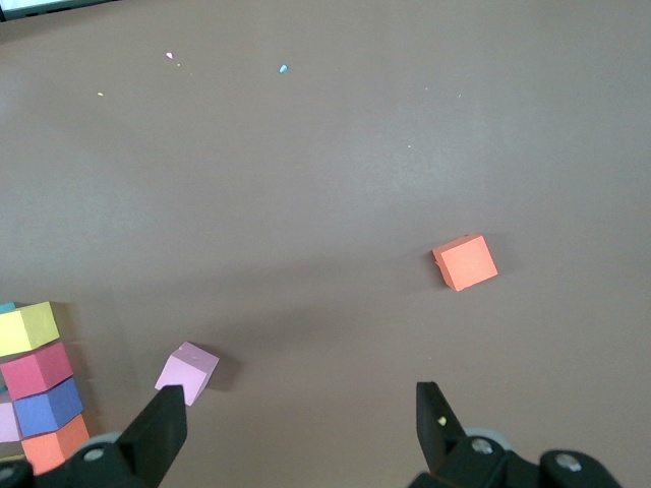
The orange block at x=464, y=259 width, in millimeters? Use a full sentence.
Answer: In reality, the orange block at x=464, y=259 is 68 mm wide.
please estimate depth for the yellow block at x=27, y=327
I need it in millimeters. Use a full sentence.
Answer: The distance from the camera to the yellow block at x=27, y=327 comes out to 593 mm.
